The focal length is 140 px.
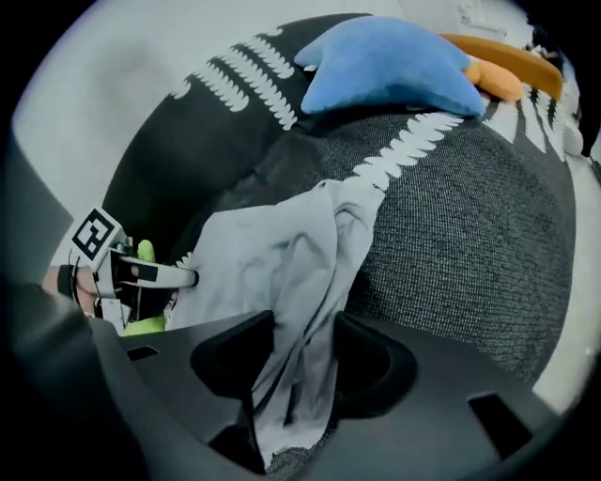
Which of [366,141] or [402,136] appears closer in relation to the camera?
[402,136]

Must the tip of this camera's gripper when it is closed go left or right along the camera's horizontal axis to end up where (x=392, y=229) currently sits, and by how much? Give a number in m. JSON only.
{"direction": "right", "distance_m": 0.078}

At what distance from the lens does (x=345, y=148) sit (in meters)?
0.165

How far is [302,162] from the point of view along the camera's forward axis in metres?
0.202

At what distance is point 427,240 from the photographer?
8.6cm

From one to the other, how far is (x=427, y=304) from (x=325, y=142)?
22.7 centimetres

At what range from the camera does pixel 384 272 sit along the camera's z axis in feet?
0.313

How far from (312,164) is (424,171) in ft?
0.455

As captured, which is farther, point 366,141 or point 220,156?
point 220,156

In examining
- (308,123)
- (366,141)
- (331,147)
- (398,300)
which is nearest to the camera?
(398,300)

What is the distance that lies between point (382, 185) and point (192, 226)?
0.391 m

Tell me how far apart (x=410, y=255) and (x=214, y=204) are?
0.366 m

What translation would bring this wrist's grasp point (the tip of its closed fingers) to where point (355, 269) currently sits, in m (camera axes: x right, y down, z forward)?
(0.046, -0.031, -0.006)

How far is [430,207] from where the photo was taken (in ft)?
0.298

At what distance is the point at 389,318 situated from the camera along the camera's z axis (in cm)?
9.0

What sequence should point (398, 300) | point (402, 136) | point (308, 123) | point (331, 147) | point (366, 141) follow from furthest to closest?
point (308, 123) → point (331, 147) → point (366, 141) → point (402, 136) → point (398, 300)

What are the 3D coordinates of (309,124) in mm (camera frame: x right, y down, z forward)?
(14, -240, 250)

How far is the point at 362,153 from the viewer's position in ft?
0.479

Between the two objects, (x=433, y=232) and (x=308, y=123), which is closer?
(x=433, y=232)

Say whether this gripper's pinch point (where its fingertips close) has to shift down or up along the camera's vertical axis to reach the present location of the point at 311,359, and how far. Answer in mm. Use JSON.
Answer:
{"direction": "down", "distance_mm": 41}

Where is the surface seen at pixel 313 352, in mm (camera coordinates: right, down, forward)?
(8, 89, 94)

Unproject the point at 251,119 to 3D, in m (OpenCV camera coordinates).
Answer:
(-0.117, -0.271, 0.255)

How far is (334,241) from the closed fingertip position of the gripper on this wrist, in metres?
0.060

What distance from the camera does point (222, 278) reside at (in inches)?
5.71

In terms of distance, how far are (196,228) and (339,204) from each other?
0.332 meters

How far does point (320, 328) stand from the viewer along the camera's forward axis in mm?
98

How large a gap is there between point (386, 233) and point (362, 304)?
59 mm
